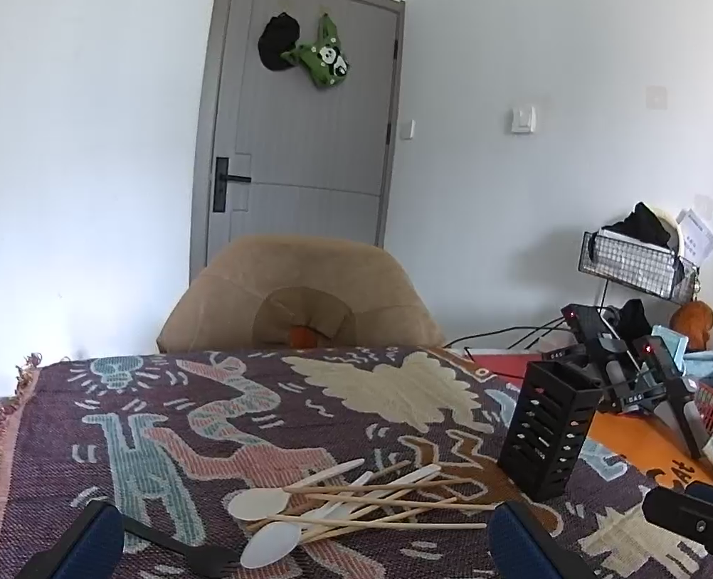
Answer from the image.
Operator: For the spot at pixel 161,85 and the spot at pixel 86,388, which is farther from the camera?
Robot: The spot at pixel 161,85
Operator: Quick one: depth of the spot at pixel 356,137? Roughly is fine. Say it as you would aloud.
Robot: One hundred ninety-two centimetres
Operator: I'm wondering how far the spot at pixel 343,378 is from the spot at pixel 36,368. Roughly is fine. Say it as you would aloud.
Robot: Forty-four centimetres
